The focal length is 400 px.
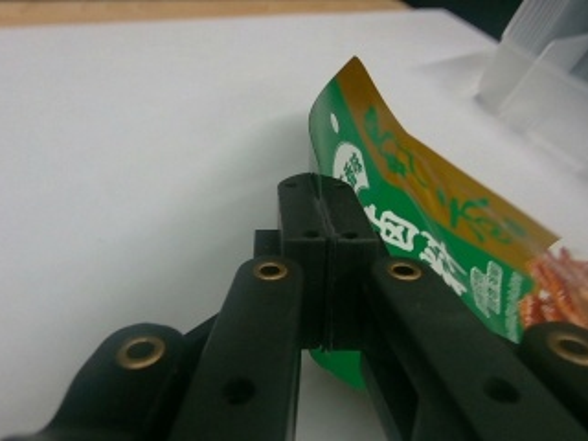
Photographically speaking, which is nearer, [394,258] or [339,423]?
[394,258]

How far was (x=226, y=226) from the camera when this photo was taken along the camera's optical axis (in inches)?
6.89

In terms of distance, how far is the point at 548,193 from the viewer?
0.911ft

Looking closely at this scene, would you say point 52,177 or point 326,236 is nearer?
point 326,236

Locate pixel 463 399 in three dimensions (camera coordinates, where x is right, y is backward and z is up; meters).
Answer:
(0.021, -0.049, -0.022)

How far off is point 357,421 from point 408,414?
76mm

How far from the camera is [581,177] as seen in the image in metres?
0.306

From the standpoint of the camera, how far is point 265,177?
205 mm

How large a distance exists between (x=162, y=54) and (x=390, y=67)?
19.4cm

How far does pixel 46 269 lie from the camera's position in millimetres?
138

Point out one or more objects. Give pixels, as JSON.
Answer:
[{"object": "pouch", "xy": [436, 215]}]

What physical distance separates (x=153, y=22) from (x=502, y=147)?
271mm

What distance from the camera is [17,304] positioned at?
127 millimetres

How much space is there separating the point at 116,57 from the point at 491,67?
0.928 ft

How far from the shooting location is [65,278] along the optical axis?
5.42 inches

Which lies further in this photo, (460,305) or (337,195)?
(337,195)

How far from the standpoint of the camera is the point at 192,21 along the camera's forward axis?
0.294 m

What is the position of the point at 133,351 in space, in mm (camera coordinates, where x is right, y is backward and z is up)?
(-24, -59, -20)
